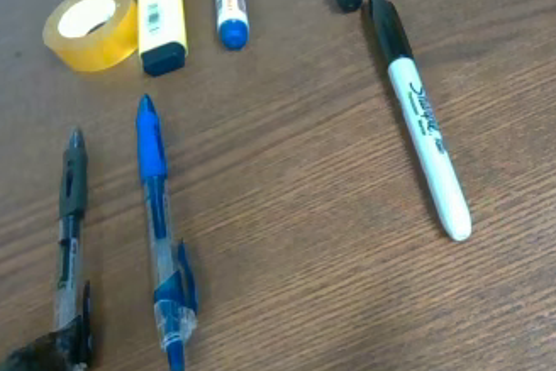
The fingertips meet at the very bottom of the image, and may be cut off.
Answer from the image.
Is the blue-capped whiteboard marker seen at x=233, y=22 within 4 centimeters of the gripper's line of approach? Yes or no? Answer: No
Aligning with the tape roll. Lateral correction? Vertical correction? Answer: 14.5 centimeters to the left; 1.3 centimeters up
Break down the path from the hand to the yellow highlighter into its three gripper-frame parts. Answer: 10.0 centimeters to the left; 2.2 centimeters up; 23.4 centimeters forward
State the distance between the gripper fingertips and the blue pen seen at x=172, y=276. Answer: 14.1 centimeters
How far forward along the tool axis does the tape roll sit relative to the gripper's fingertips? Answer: 24.0 centimeters
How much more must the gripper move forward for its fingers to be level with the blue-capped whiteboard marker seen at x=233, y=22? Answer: 21.8 centimeters
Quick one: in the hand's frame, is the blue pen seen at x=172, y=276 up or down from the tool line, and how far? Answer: 5.9 centimeters down
